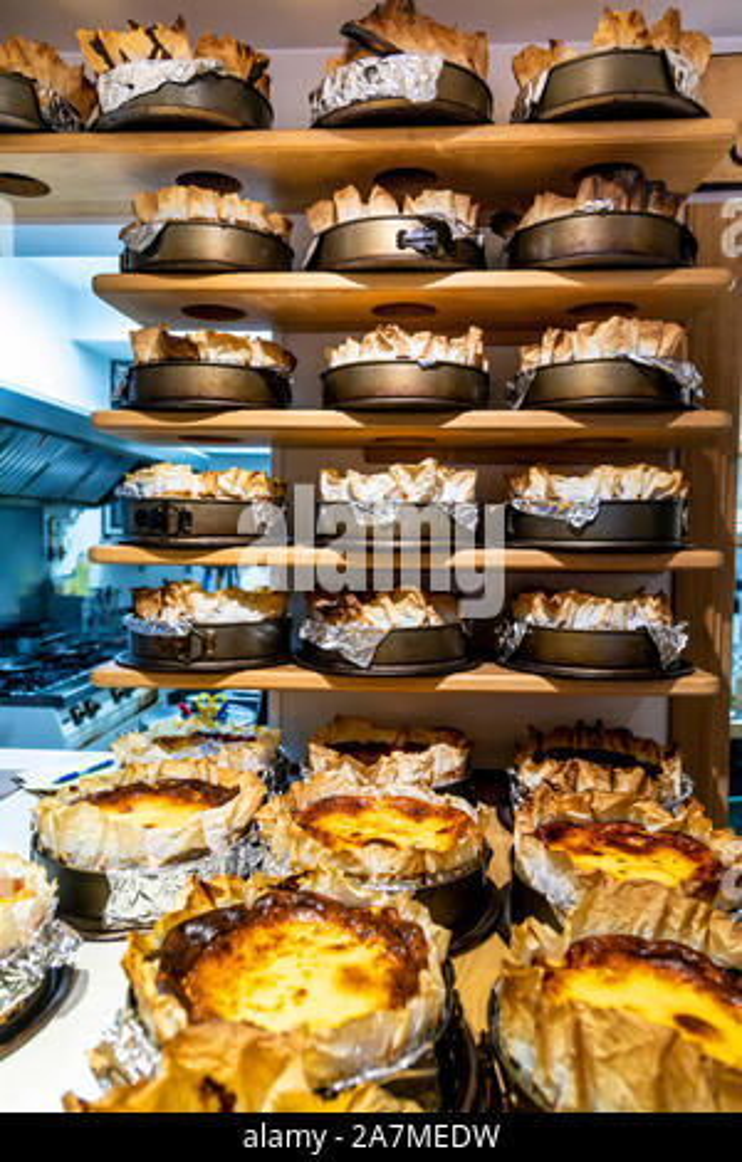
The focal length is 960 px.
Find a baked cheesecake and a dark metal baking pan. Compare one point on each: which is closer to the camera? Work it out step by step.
Baked cheesecake: pixel (295, 967), depth ≈ 91.0 cm
Dark metal baking pan: pixel (602, 241), depth ≈ 124.4 cm
Comparison: 91.0 < 124.4
Closer to the camera: baked cheesecake
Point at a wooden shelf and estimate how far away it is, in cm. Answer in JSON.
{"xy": [411, 297], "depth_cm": 132.4}
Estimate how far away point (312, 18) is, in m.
1.496
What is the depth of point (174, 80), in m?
1.262
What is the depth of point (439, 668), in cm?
132.1
